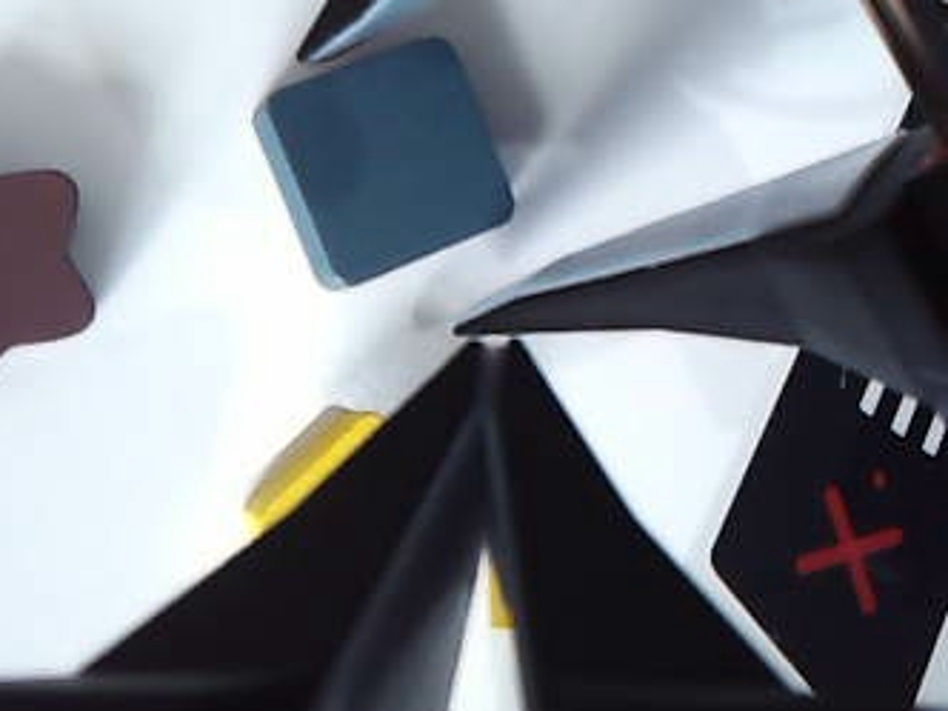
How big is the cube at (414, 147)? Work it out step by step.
Actual size ≈ 3.8 cm
Edge pixels: (287, 199), (488, 117)
Size in pixels = sqrt((488 - 287)^2 + (199 - 117)^2) = 217 px
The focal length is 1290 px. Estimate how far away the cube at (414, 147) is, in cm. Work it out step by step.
Depth = focal length * actual size / size in pixels = 1290 * 3.8 / 217 = 22.6 cm
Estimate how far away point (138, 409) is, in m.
0.207
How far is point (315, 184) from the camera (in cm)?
21.4
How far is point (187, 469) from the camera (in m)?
0.209
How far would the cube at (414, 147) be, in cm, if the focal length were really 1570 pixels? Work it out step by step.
Depth = focal length * actual size / size in pixels = 1570 * 3.8 / 217 = 27.5 cm
